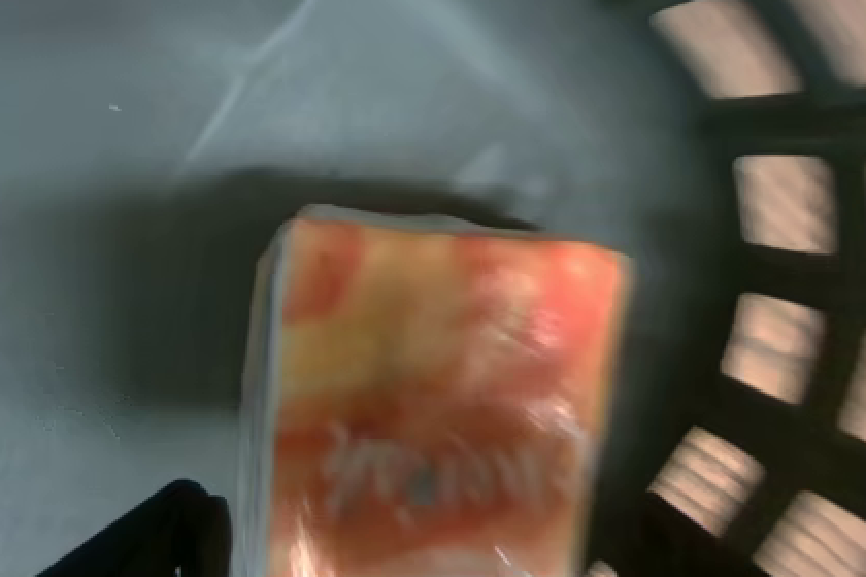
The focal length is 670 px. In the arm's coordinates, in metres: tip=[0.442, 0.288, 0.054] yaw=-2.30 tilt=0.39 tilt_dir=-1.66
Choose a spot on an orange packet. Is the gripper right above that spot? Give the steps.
Orange packet: pixel (440, 330)
Going straight down, the gripper lands at: (411, 521)
Error right in the image: about 0.004 m
Error up in the image: about 0.027 m
Image right, in the arm's axes = (cos(yaw), sin(yaw)) = (cos(-2.30), sin(-2.30)) = (-0.666, -0.746)
Image up, in the arm's axes = (-sin(yaw), cos(yaw)) = (0.746, -0.666)
Move = error right * image right + error up * image up = 0.004 * (-0.666, -0.746) + 0.027 * (0.746, -0.666) = (0.017, -0.021) m
Target = tip + move = (0.442, 0.288) + (0.017, -0.021) = (0.459, 0.267) m
Distance to move = sqrt(0.017^2 + (-0.021)^2) = 0.027 m
Lined up (within 0.02 m)? 0.027 >= 0.02, so no
